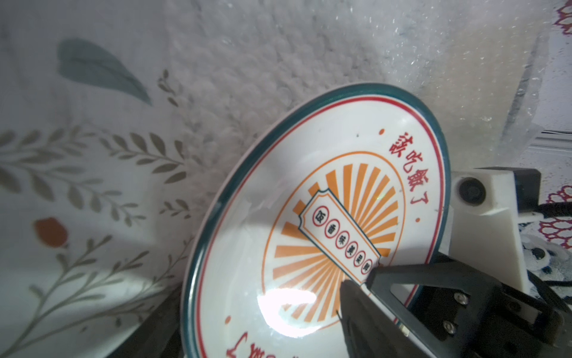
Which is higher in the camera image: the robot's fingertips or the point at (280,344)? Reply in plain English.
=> In the camera image, the robot's fingertips appear higher than the point at (280,344).
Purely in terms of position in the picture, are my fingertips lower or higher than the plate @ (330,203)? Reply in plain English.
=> The fingertips are lower in the picture.
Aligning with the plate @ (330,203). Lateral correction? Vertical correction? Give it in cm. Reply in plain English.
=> It needs 3.2 cm to the right and 2.6 cm up.
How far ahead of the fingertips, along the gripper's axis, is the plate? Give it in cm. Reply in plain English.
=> Roughly 3.0 cm.
